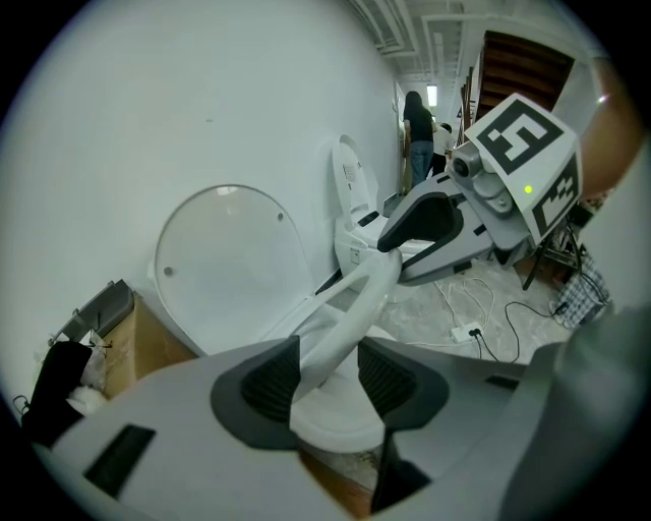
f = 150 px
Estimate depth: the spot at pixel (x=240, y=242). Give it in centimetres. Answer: 31.0
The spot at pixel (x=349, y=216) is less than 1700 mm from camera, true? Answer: Yes.
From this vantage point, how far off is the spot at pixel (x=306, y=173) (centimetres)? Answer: 72.1
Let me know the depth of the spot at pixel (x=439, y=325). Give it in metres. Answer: 0.770
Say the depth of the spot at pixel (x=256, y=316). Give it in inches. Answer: 14.5
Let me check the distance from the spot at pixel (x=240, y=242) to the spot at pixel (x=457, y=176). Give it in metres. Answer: 0.373
